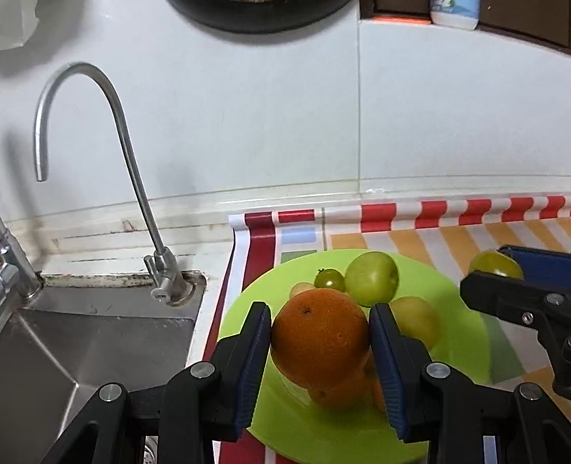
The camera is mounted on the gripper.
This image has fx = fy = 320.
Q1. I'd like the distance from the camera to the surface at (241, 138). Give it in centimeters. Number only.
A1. 34.5

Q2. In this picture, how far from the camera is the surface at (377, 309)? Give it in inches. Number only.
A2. 4.3

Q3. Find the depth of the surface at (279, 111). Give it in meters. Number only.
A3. 0.326

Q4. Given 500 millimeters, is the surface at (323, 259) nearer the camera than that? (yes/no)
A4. yes

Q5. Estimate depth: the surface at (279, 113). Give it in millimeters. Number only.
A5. 328

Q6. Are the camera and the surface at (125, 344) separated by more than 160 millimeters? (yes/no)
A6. yes

